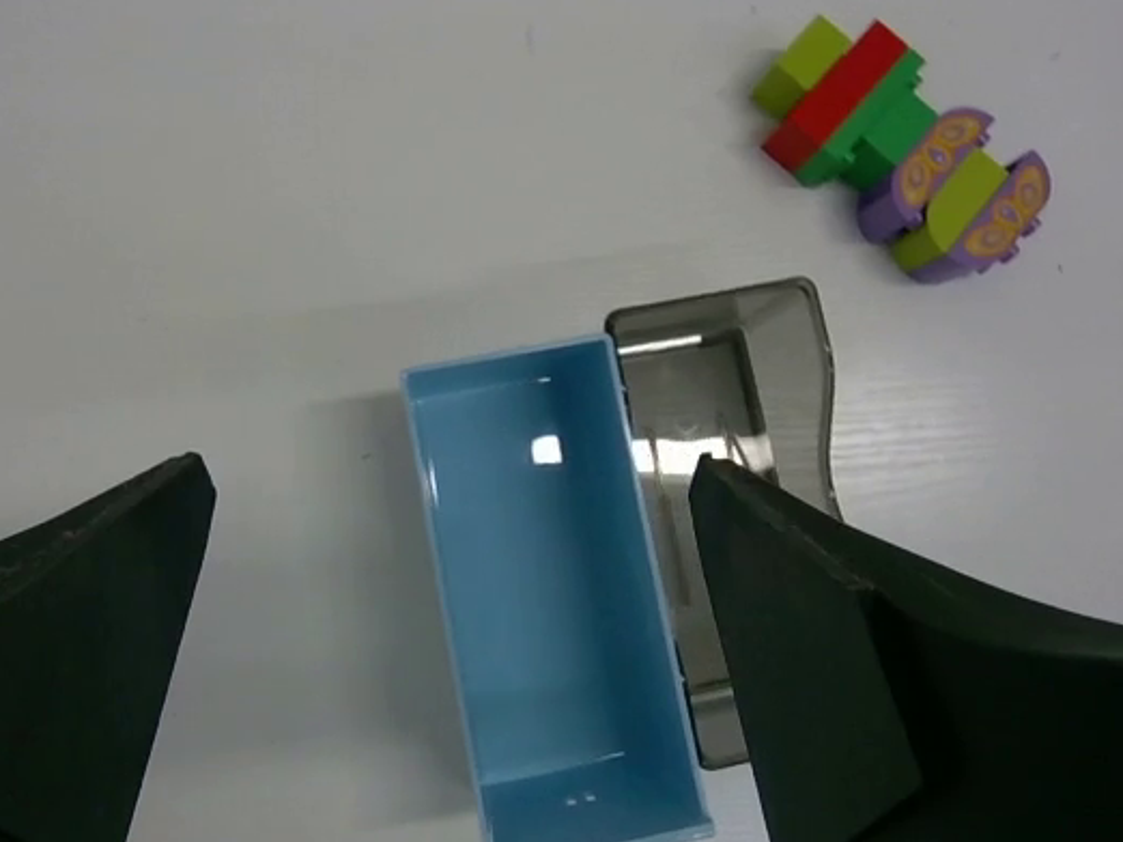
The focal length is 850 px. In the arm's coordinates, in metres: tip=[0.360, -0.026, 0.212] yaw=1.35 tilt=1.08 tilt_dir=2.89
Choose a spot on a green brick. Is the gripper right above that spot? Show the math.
Green brick: at (911, 119)
Where the gripper would land: (446, 518)
Gap right in the picture ≈ 0.196 m
Gap up in the picture ≈ 0.163 m
Picture right, in the arm's axes = (cos(yaw), sin(yaw)) = (cos(1.35), sin(1.35)) = (0.219, 0.976)
Picture up, in the arm's axes = (-sin(yaw), cos(yaw)) = (-0.976, 0.219)
Move = gap right × picture right + gap up × picture up = 0.196 × (0.219, 0.976) + 0.163 × (-0.976, 0.219) = (-0.116, 0.227) m
New position = tip + move = (0.360, -0.026) + (-0.116, 0.227) = (0.244, 0.201) m
Distance to move = √((-0.116)² + 0.227²) = 0.255 m
Lined up (within 0.02 m)? 0.255 ≥ 0.02, so no
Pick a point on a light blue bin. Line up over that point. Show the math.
Light blue bin: at (560, 649)
Where the gripper would land: (446, 518)
Gap right in the picture ≈ 0.046 m
Gap up in the picture ≈ -0.052 m
Picture right, in the arm's axes = (cos(yaw), sin(yaw)) = (cos(1.35), sin(1.35)) = (0.219, 0.976)
Picture up, in the arm's axes = (-sin(yaw), cos(yaw)) = (-0.976, 0.219)
Move = gap right × picture right + gap up × picture up = 0.046 × (0.219, 0.976) + (-0.052) × (-0.976, 0.219) = (0.061, 0.034) m
New position = tip + move = (0.360, -0.026) + (0.061, 0.034) = (0.421, 0.008) m
Distance to move = √(0.061² + 0.034²) = 0.070 m
Already lined up (within 0.02 m)? 0.070 ≥ 0.02, so no
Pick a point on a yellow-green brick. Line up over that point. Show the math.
Yellow-green brick: at (818, 46)
Where the gripper would land: (446, 518)
Gap right in the picture ≈ 0.159 m
Gap up in the picture ≈ 0.196 m
Picture right, in the arm's axes = (cos(yaw), sin(yaw)) = (cos(1.35), sin(1.35)) = (0.219, 0.976)
Picture up, in the arm's axes = (-sin(yaw), cos(yaw)) = (-0.976, 0.219)
Move = gap right × picture right + gap up × picture up = 0.159 × (0.219, 0.976) + 0.196 × (-0.976, 0.219) = (-0.156, 0.198) m
New position = tip + move = (0.360, -0.026) + (-0.156, 0.198) = (0.204, 0.172) m
Distance to move = √((-0.156)² + 0.198²) = 0.252 m
Already lined up (within 0.02 m)? 0.252 ≥ 0.02, so no
